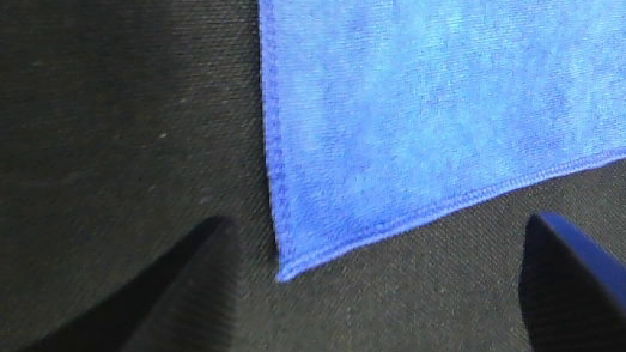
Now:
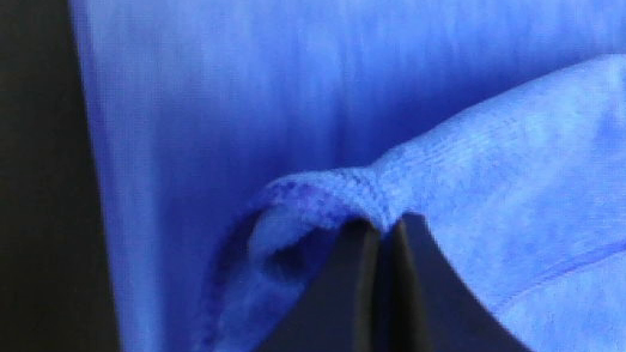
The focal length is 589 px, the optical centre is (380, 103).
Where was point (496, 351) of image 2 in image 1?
on the gripper
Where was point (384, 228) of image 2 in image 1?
on the gripper
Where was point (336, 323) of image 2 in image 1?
on the gripper
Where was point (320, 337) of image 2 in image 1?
on the gripper
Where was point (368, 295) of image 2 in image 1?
on the gripper
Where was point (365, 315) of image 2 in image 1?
on the gripper
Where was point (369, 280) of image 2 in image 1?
on the gripper
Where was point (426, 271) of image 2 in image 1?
on the gripper
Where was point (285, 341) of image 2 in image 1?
on the gripper
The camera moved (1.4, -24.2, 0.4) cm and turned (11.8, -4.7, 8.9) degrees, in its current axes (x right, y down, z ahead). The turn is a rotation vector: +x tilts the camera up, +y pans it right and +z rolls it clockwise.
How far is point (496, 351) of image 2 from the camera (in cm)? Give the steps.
Same point in image 1: it moves with the camera, so can't triangulate
Depth by eye ≈ 7.2 cm
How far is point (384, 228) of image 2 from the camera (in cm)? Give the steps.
Same point in image 1: it moves with the camera, so can't triangulate
Depth by eye ≈ 11.1 cm
